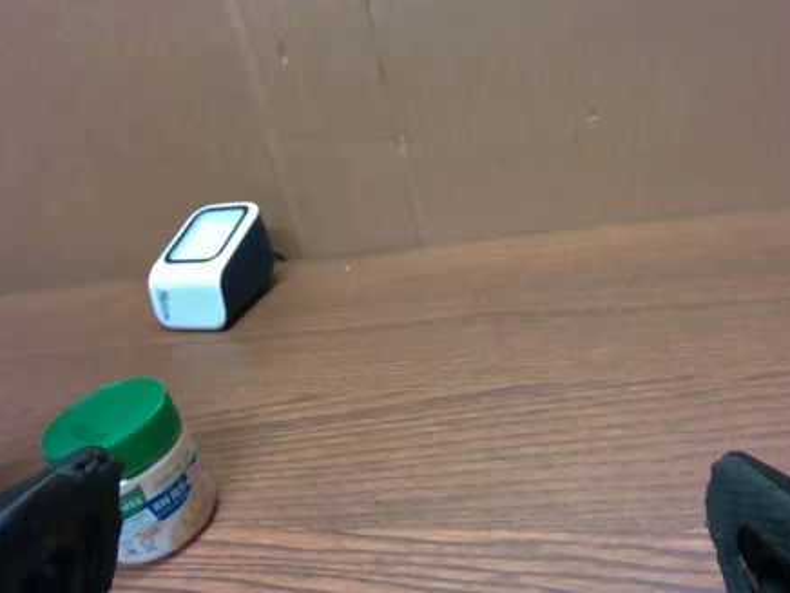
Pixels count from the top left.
If a flash went off at the camera, which object would its light reach last, the jar or the white barcode scanner?
=> The white barcode scanner
If they were matching objects, which would take up fewer pixels in this wrist-camera shot, the jar or the white barcode scanner?
=> The white barcode scanner
